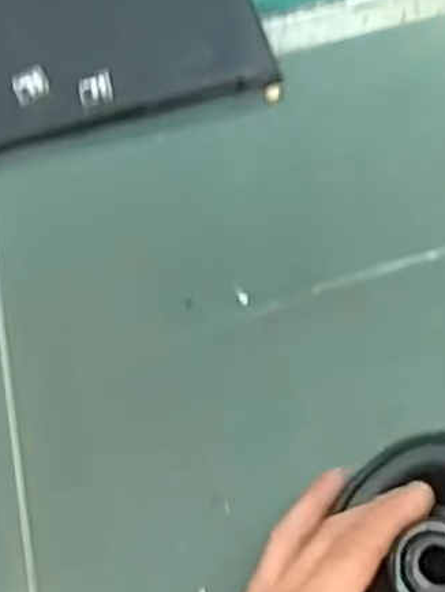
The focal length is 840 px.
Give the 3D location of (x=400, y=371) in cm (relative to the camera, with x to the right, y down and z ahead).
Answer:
(10.7, 4.5, 51.1)

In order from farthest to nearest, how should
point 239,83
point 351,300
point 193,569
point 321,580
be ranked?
point 239,83 > point 351,300 > point 193,569 > point 321,580

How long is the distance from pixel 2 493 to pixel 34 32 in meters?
0.313

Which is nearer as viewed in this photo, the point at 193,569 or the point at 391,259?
the point at 193,569

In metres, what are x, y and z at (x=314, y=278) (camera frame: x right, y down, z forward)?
(0.059, -0.011, 0.539)

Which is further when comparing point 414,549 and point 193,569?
point 193,569

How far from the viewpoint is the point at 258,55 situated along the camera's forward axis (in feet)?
1.941

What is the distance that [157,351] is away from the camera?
0.526 metres

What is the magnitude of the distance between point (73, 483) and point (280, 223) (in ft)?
0.647

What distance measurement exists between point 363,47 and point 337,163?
4.16 inches

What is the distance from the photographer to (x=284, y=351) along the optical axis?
0.525 metres

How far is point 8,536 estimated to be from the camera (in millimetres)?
501

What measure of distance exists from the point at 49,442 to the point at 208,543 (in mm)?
105

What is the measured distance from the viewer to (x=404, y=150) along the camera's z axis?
56.2 cm

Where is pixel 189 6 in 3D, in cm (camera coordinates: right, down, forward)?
(-2.6, -21.2, 60.4)

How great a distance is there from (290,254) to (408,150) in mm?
111

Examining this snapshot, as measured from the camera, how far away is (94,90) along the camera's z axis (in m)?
0.589

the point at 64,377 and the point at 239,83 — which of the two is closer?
the point at 64,377

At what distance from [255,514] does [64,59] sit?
0.335 metres

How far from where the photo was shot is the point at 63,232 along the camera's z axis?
560 millimetres

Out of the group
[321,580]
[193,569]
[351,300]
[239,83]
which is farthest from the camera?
[239,83]

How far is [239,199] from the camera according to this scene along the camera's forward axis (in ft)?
1.849

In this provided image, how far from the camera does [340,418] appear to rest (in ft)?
1.667
